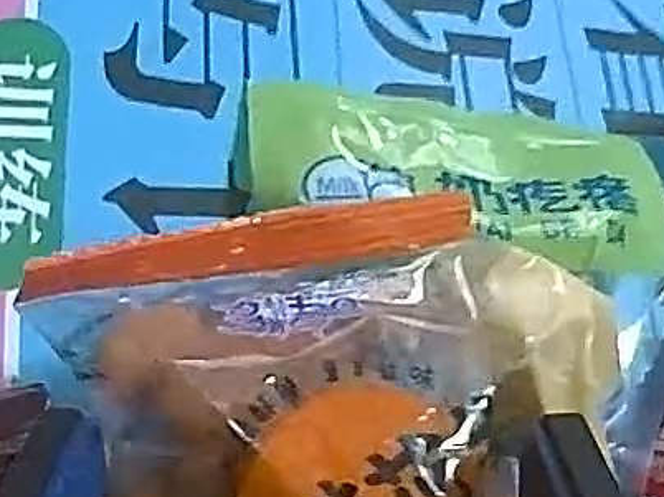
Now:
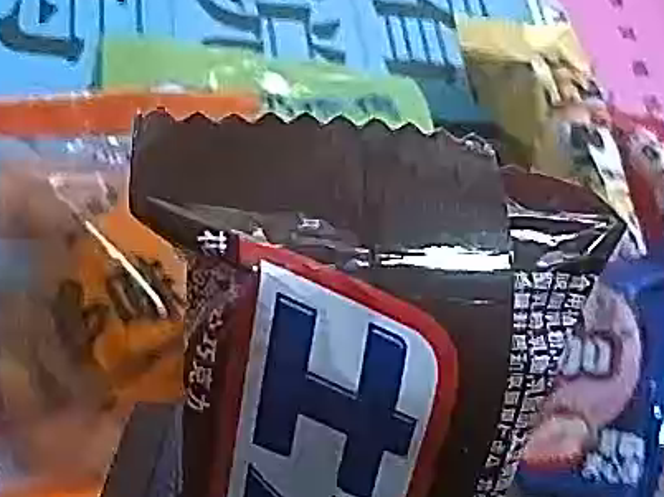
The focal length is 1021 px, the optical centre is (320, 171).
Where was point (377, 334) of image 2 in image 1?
moved
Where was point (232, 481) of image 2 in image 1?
moved
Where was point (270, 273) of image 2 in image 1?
moved
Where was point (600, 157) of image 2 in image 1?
out of view
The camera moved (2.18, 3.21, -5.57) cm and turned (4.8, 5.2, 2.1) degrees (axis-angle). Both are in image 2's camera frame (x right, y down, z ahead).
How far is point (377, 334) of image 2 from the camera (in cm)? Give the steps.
Same point in image 1: it moved, so can't triangulate
Depth by eye ≈ 7.4 cm
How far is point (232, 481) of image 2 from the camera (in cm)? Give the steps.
Same point in image 1: it moved, so can't triangulate
Depth by eye ≈ 8.2 cm
